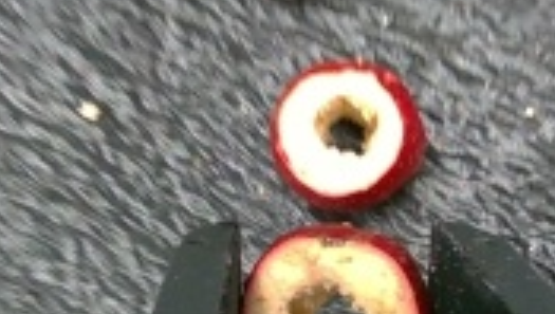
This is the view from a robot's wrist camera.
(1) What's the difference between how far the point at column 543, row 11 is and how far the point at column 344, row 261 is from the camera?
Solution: Roughly 6.7 centimetres.
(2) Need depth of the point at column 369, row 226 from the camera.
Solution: It's roughly 14.9 centimetres from the lens.
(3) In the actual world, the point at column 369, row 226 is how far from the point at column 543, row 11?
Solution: They're about 5.8 centimetres apart.
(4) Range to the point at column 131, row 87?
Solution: Around 16.9 centimetres.
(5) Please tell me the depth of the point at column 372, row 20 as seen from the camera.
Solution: Maybe 15.9 centimetres.
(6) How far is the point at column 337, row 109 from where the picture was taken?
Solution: Maybe 14.0 centimetres.
